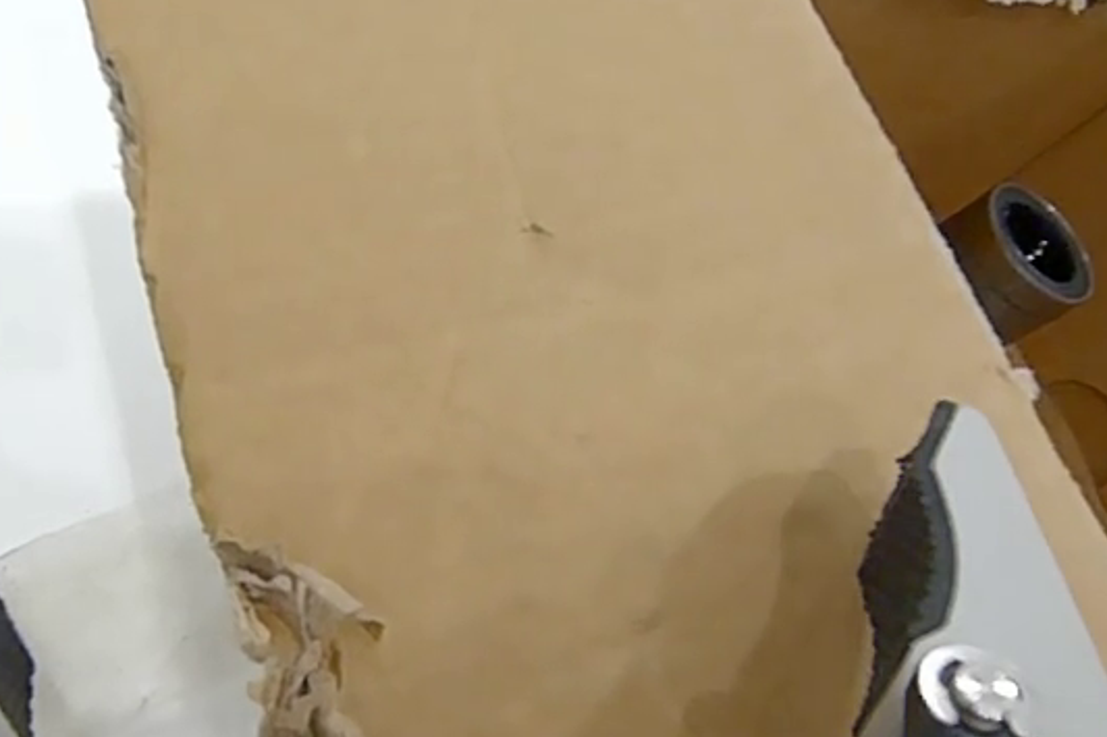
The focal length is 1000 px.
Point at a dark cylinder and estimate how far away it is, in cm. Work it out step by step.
Location: (1035, 254)
Edge pixels: (983, 196), (1056, 317)
Apparent span = √((1056 − 983)² + (317 − 196)²) = 141 px
Physical span ≈ 4.7 cm
Distance from the camera = focal length × physical span ÷ apparent span = 1000 × 4.7 ÷ 141 = 33.3 cm
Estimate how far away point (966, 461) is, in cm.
10.6
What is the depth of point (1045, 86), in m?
0.354
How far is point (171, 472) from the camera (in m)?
0.256
